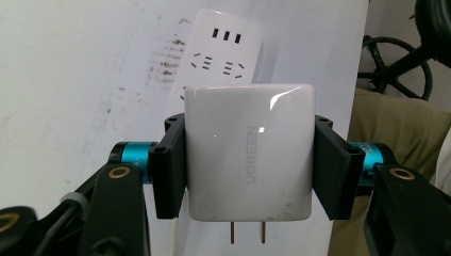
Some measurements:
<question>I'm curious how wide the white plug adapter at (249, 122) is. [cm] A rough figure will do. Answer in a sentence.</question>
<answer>The estimated width of the white plug adapter at (249, 122) is 5 centimetres.</answer>
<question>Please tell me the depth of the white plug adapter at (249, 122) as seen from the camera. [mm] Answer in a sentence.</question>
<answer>The white plug adapter at (249, 122) is at a depth of 87 millimetres.</answer>
